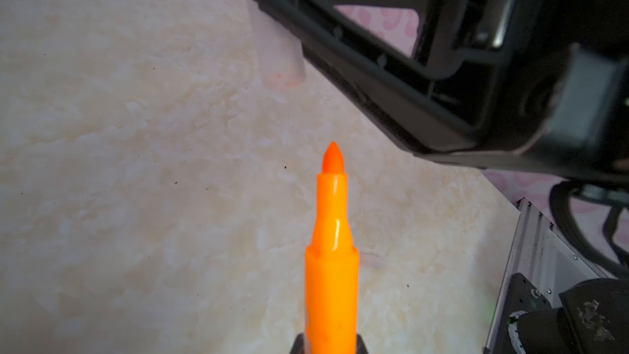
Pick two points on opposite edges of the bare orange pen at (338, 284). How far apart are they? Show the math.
Actual span ≈ 1.4 cm
Edge pixels: (305, 284), (357, 285)
Span in pixels = √((357 − 305)² + (285 − 284)²) = 52 px
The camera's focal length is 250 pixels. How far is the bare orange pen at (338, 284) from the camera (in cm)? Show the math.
Distance from the camera = focal length × actual span ÷ span in pixels = 250 × 1.4 ÷ 52 = 6.7 cm
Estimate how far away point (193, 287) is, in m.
0.222
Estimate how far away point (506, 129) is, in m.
0.059
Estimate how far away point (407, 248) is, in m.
0.341
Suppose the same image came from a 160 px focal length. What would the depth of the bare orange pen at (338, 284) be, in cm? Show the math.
Distance from the camera = focal length × actual span ÷ span in pixels = 160 × 1.4 ÷ 52 = 4.3 cm
